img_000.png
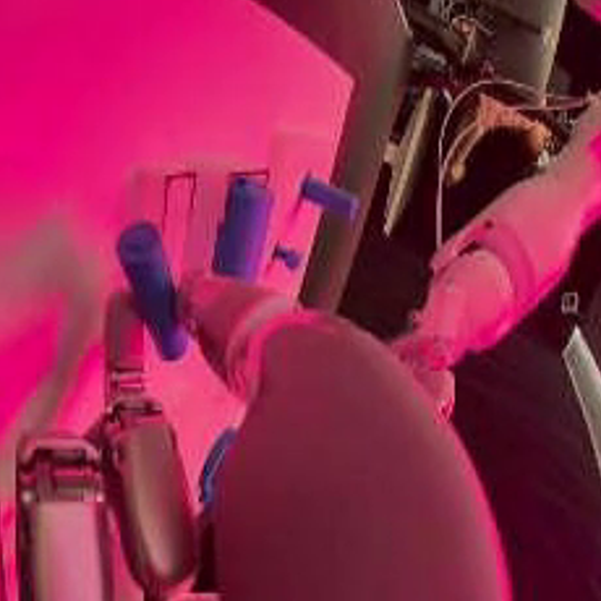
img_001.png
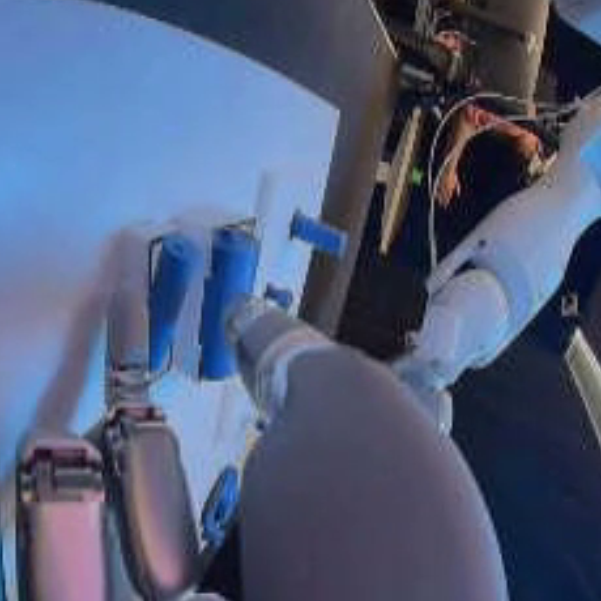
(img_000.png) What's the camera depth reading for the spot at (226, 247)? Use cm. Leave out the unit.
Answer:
16.5
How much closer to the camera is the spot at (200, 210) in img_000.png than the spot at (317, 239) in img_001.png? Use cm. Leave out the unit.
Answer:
12.9
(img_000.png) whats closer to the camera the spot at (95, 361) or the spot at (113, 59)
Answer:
spot at (113, 59)
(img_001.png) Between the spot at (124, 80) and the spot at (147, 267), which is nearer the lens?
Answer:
spot at (124, 80)
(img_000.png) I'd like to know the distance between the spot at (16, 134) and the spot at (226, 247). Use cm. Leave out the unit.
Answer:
10.2
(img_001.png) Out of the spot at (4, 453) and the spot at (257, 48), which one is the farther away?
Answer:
spot at (257, 48)
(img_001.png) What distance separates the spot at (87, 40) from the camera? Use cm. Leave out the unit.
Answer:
8.7
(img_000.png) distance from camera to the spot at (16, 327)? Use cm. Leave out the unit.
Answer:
8.5
